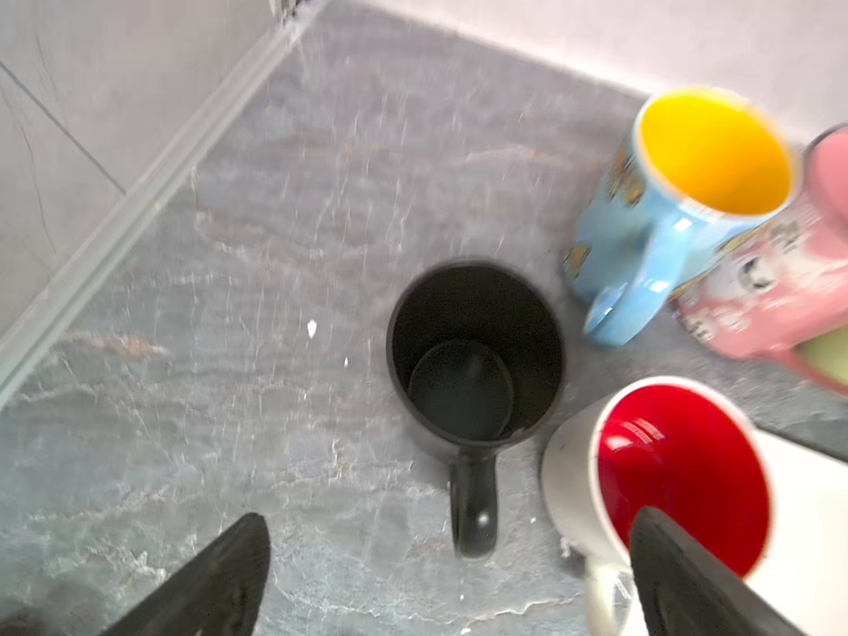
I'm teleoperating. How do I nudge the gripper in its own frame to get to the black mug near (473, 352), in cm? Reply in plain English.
Measured from the fingertips in gripper coordinates, the black mug near (473, 352) lies 1.5cm right, 4.4cm down and 16.0cm forward.

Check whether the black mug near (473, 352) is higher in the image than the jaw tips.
Yes.

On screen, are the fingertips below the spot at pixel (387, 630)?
No.

